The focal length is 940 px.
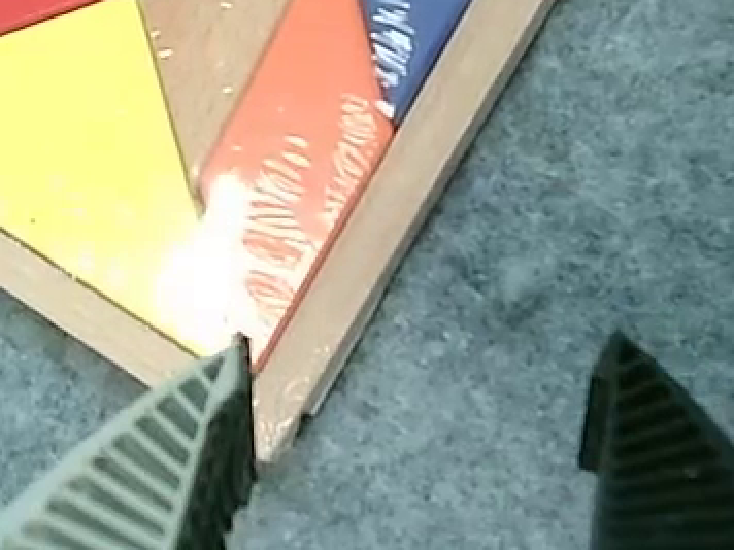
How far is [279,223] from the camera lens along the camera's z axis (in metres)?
0.15

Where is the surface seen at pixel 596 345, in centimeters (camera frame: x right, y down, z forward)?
(3.7, 1.1, 15.3)

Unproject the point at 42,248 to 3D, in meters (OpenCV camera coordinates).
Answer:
(-0.056, -0.005, 0.160)

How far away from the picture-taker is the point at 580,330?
153 millimetres

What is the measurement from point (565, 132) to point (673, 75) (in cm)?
1.8

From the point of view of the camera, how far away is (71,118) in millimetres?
154

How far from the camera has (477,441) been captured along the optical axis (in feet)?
0.53

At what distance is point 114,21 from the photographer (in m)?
0.15

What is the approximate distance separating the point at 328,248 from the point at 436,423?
36 mm

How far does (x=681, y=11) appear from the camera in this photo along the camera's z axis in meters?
0.14

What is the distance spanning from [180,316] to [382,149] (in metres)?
0.04

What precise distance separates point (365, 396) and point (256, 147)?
4.7cm

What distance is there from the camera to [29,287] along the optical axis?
0.533ft

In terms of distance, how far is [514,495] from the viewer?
0.528 feet

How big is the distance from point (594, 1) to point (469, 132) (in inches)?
1.09

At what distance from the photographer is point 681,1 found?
14.2 cm

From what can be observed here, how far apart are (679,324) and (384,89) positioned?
5.9 centimetres

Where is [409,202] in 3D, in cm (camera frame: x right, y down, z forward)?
(0.7, -1.1, 14.7)
